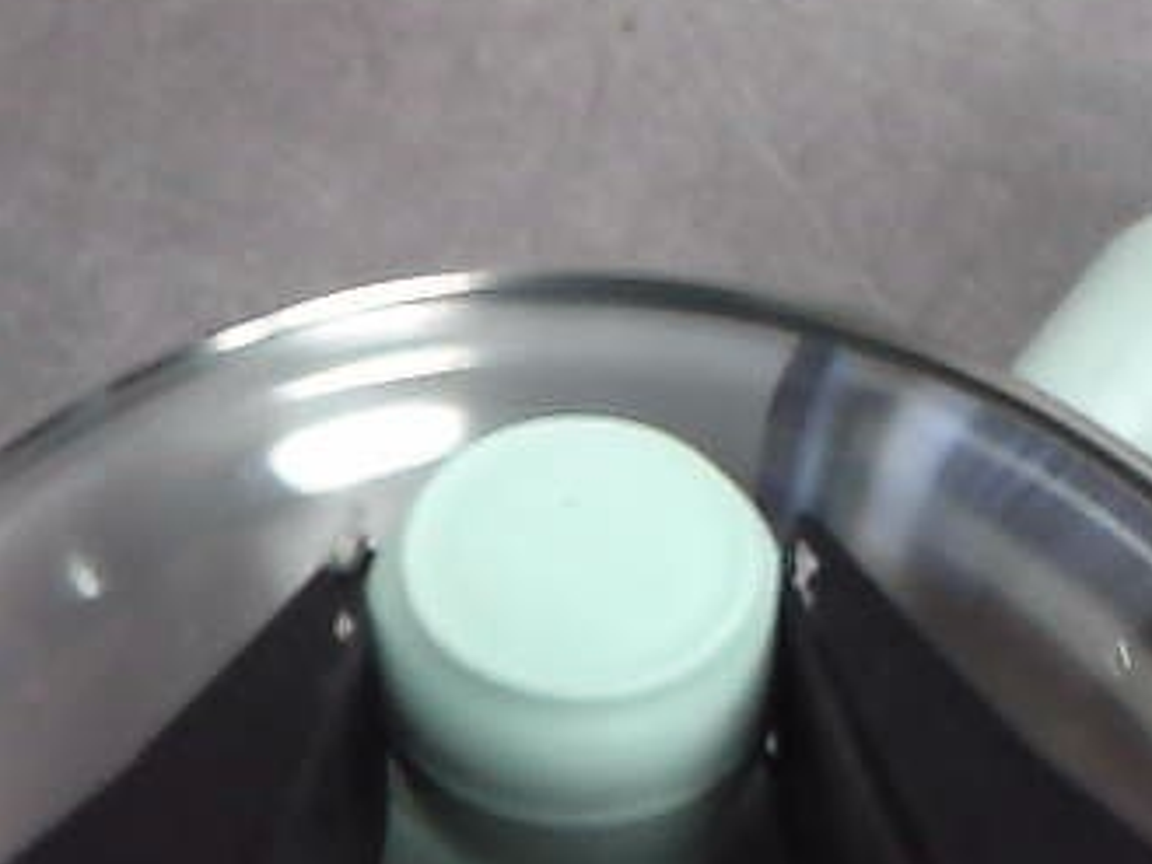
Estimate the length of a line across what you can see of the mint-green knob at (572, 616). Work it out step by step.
Real size ~ 2.9 cm
Edge pixels: (572, 418), (572, 823)
Size in pixels = 823 - 418 = 405 px
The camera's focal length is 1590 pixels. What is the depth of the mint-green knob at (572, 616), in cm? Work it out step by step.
Depth = focal length * real size / size in pixels = 1590 * 2.9 / 405 = 11.4 cm
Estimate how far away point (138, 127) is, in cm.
45.1
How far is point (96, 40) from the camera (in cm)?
48.1
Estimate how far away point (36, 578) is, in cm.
16.4
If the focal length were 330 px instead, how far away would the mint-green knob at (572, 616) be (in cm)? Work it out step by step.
Depth = focal length * real size / size in pixels = 330 * 2.9 / 405 = 2.4 cm
